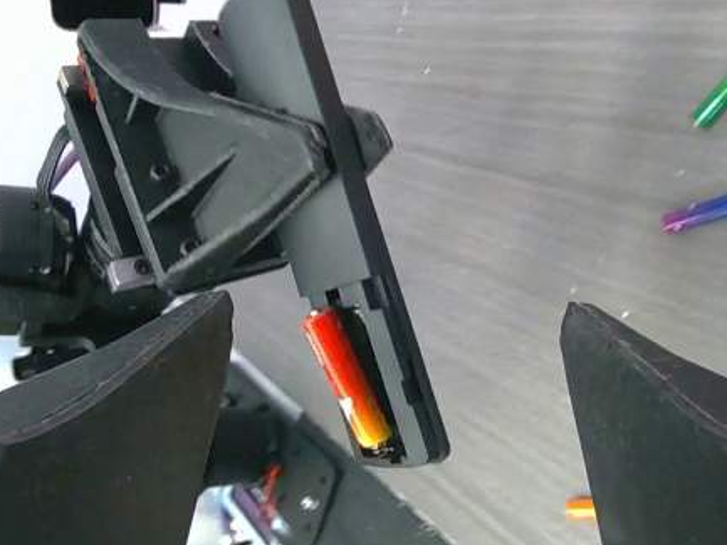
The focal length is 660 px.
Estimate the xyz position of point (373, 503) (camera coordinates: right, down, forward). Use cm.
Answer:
(0.8, 15.9, 46.2)

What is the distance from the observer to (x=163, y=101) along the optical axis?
20.8cm

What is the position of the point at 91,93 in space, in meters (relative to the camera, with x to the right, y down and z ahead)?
(-0.097, -0.064, 0.237)

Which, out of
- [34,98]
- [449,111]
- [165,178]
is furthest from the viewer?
[34,98]

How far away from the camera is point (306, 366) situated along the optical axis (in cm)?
54.4

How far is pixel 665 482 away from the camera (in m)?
0.090

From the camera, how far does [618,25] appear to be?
35.4 centimetres

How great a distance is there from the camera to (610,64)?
35.6 centimetres

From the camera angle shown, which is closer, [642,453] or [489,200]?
[642,453]

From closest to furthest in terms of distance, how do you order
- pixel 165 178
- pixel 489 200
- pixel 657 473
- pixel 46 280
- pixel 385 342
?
pixel 657 473 → pixel 385 342 → pixel 165 178 → pixel 46 280 → pixel 489 200

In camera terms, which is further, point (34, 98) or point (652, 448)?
point (34, 98)

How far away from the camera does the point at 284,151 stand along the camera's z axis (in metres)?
0.180

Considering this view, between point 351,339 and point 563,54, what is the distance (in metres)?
0.270

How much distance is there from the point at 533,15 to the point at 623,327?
1.108ft

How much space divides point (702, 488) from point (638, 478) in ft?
0.073

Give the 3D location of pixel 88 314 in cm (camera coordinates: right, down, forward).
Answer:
(-12.7, 1.9, 31.5)

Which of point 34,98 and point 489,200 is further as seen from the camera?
point 34,98

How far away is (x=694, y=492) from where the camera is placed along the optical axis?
3.21 inches

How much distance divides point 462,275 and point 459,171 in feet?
0.233

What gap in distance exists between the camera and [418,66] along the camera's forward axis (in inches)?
19.01

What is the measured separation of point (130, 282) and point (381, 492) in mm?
289

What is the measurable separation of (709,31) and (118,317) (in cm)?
32.6

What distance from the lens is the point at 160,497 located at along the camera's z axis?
4.48 inches
